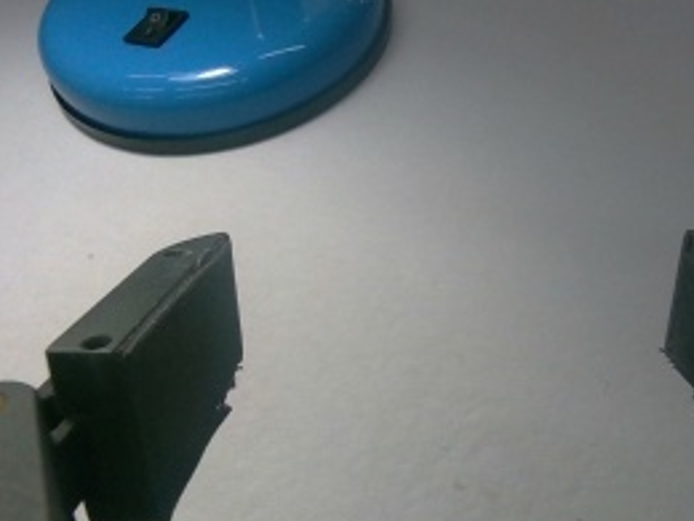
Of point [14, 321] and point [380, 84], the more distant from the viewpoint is point [380, 84].
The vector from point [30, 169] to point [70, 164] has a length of 15 mm.
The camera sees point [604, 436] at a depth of 132 mm.
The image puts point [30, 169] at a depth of 225 mm.
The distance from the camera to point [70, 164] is 224 mm.
